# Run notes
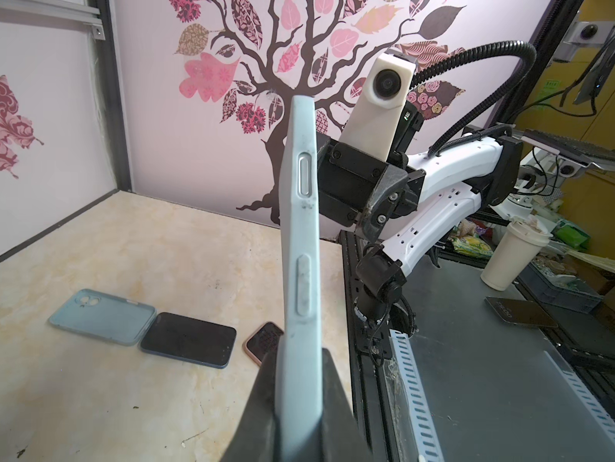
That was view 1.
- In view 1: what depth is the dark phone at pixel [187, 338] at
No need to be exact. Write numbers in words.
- Four hundred forty-five millimetres
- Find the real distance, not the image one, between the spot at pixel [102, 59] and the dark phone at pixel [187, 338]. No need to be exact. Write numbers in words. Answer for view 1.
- Seven hundred forty-one millimetres
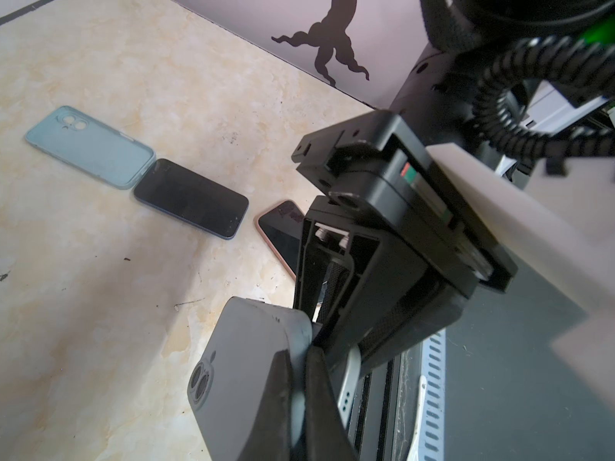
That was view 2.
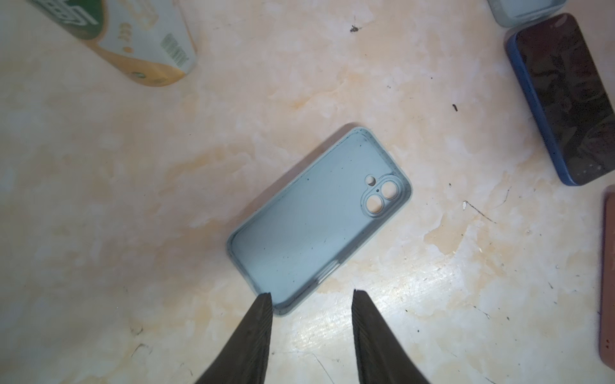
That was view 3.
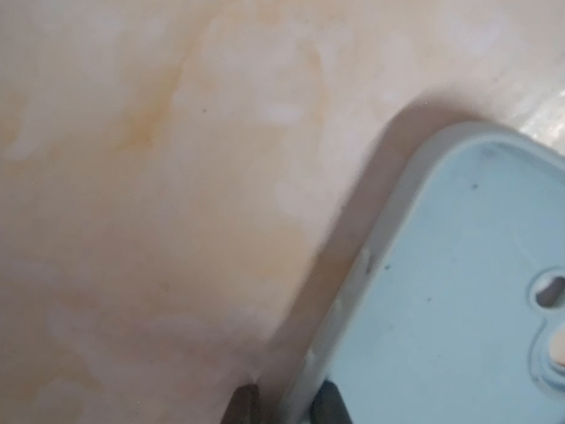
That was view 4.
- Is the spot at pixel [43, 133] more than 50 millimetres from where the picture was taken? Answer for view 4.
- Yes
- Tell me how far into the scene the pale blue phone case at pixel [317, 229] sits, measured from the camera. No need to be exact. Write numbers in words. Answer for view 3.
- One hundred seventy-nine millimetres
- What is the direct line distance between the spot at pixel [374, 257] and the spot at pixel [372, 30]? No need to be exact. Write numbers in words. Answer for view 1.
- Five hundred twenty-three millimetres
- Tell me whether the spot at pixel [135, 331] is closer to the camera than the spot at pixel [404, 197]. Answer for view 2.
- No
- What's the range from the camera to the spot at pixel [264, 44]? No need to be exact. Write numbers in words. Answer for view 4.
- Seventy millimetres
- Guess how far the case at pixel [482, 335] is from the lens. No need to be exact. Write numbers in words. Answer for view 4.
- Ninety-six millimetres
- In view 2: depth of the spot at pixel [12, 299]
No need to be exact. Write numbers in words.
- Two hundred fifty-six millimetres
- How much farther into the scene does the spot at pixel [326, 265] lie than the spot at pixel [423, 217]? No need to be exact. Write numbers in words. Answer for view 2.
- Forty-eight millimetres
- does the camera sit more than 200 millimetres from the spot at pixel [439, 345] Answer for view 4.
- No
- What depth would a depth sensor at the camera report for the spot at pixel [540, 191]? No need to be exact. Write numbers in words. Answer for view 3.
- One hundred ninety-nine millimetres
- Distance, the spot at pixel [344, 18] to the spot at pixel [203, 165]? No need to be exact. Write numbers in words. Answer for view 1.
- Five hundred forty-six millimetres
